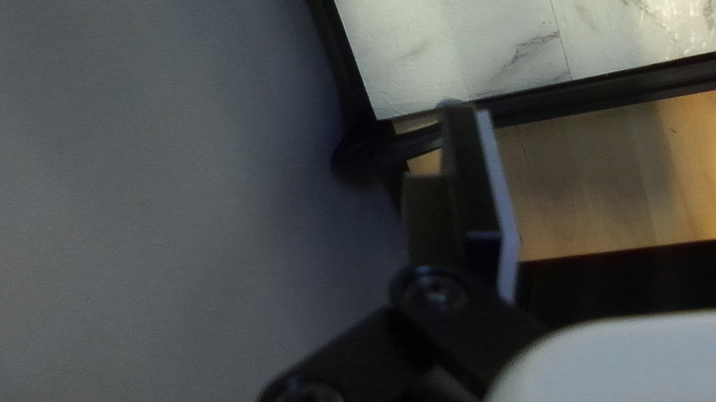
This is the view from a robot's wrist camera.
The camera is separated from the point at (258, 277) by 52.2 centimeters.
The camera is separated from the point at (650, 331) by 7.6 centimeters.
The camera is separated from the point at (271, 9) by 58.1 centimeters.
